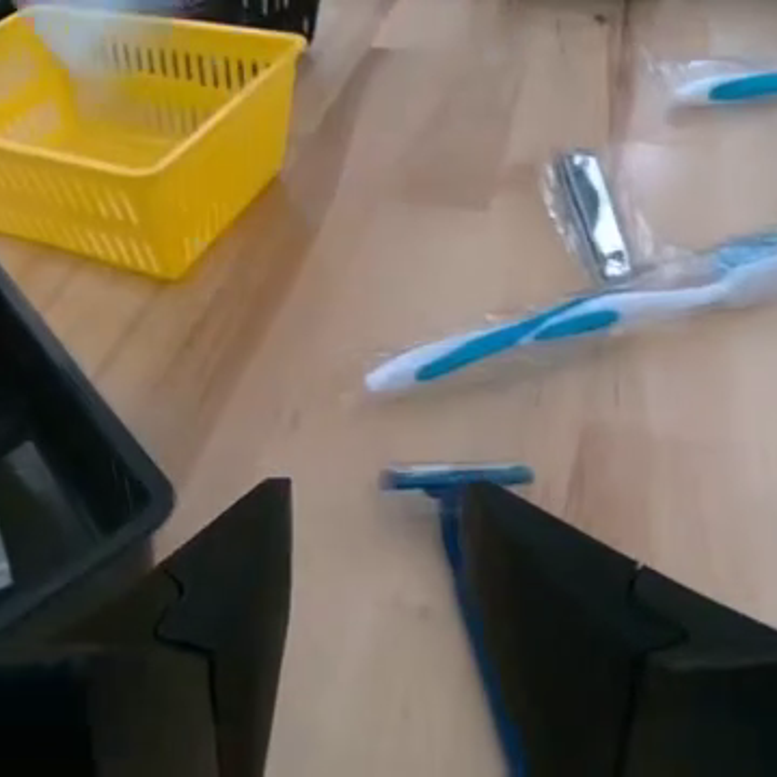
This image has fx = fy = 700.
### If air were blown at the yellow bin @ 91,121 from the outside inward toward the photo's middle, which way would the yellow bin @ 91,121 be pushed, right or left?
Right.

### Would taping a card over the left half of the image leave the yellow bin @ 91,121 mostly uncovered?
No.

